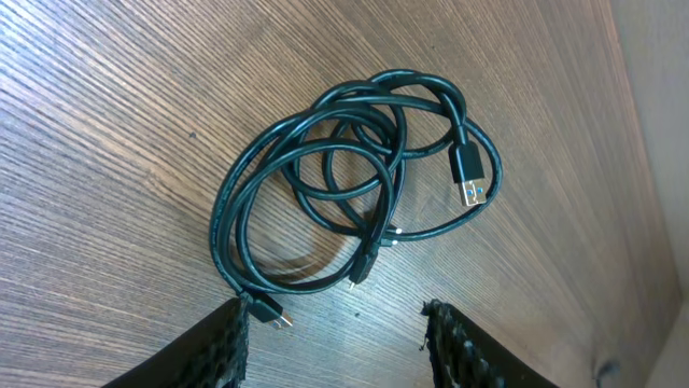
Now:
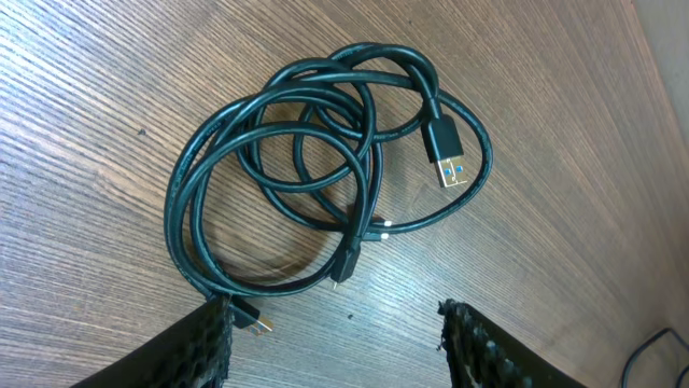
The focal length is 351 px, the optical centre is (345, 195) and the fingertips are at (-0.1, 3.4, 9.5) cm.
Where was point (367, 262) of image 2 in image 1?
[376, 265]
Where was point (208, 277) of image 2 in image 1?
[243, 275]
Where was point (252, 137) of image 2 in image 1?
[306, 151]
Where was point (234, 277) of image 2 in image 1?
[265, 275]
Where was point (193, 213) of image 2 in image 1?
[241, 216]
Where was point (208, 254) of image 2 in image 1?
[248, 256]
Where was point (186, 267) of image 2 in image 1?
[226, 266]
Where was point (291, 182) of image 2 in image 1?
[321, 190]
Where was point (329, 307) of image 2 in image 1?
[340, 305]
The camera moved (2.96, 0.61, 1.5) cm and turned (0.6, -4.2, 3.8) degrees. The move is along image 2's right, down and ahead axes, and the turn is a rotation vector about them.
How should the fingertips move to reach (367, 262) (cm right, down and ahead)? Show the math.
Match in image 1: (376, 265)
Lens distortion: small
Corrected for the turn = (376, 265) rotated by (-0.6, 4.2, -3.8) degrees = (407, 266)
Shift in x = 407 - 367 = 40 px
Pixels from centre = 407 - 345 = 62 px
Depth = (focal length · move right - pixels from centre · move ahead) / shift = (351 · 2.96 - 62 · 1.5) / 40 = (1038.96 - 93) / 40 = 945.96 / 40 = 23.6 cm
Right of the camera = (x - centre x) · depth / focal length = (367 - 345) · 23.6 / 351 = 1.5 cm
Down from the camera = (y - centre y) · depth / focal length = (262 - 195) · 23.6 / 351 = 4.5 cm
From the fingertips = (right, down, depth) - fingertips = (1.5, 4.5, 23.6) - (-0.1, 3.4, 9.5) = (1.6, 1.1, 14.1) cm
Is that point where the fingertips would close? no
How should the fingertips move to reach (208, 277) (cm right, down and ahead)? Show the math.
Match in image 1: (243, 275)
Lens distortion: small
Corrected for the turn = (243, 275) rotated by (-0.6, 4.2, -3.8) degrees = (276, 283)
Shift in x = 276 - 208 = 68 px
Pixels from centre = 276 - 345 = -69 px
Depth = (focal length · move right - pixels from centre · move ahead) / shift = (351 · 2.96 - (-69) · 1.5) / 68 = (1038.96 - (-103.5)) / 68 = 1142.46 / 68 = 16.8 cm
Right of the camera = (x - centre x) · depth / focal length = (208 - 345) · 16.8 / 351 = -6.6 cm
Down from the camera = (y - centre y) · depth / focal length = (277 - 195) · 16.8 / 351 = 3.9 cm
From the fingertips = (right, down, depth) - fingertips = (-6.6, 3.9, 16.8) - (-0.1, 3.4, 9.5) = (-6.5, 0.5, 7.3) cm
Is that point where the fingertips would close? no
